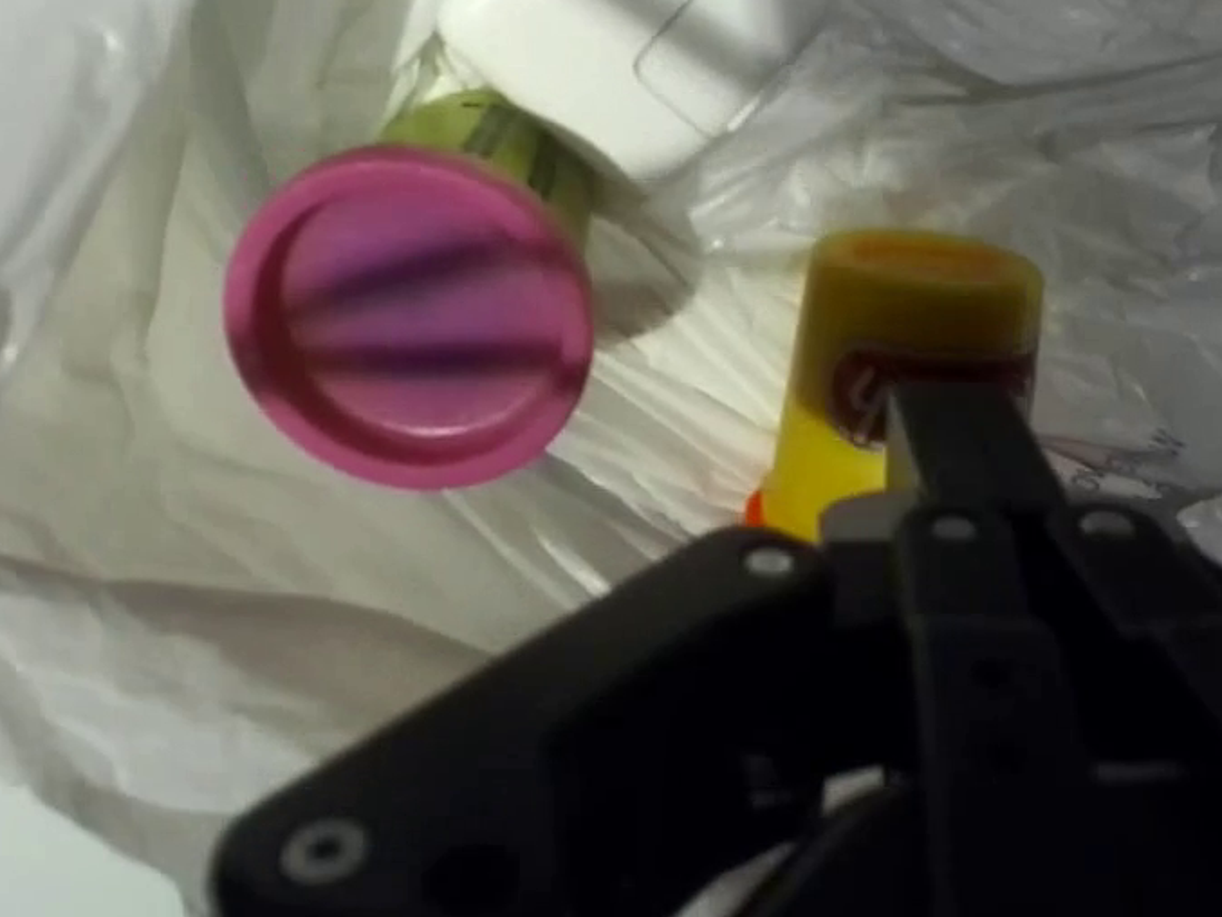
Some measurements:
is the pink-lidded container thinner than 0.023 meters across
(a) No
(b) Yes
a
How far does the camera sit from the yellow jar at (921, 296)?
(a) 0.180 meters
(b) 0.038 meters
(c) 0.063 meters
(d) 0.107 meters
a
